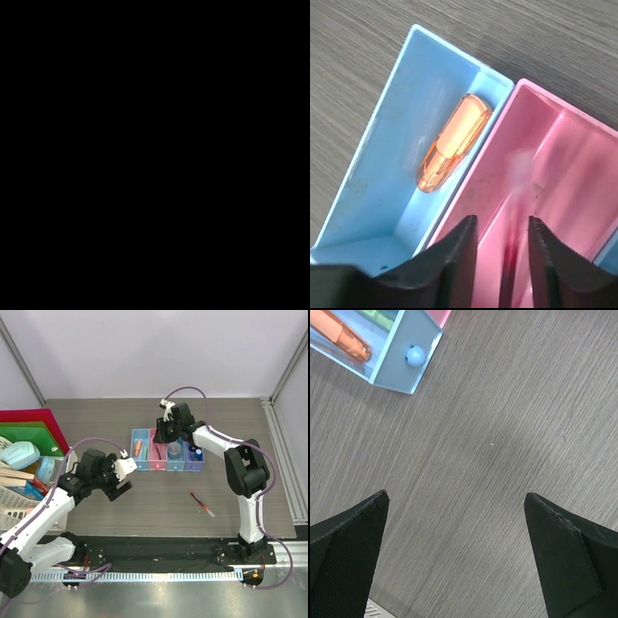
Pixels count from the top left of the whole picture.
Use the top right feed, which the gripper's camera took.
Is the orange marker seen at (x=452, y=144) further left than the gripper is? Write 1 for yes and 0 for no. 1
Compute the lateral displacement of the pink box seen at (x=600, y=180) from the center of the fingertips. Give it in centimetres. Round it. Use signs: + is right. 6
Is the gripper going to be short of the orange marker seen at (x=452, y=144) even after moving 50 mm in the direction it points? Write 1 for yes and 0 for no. 1
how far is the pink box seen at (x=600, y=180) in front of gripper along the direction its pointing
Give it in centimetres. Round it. 5
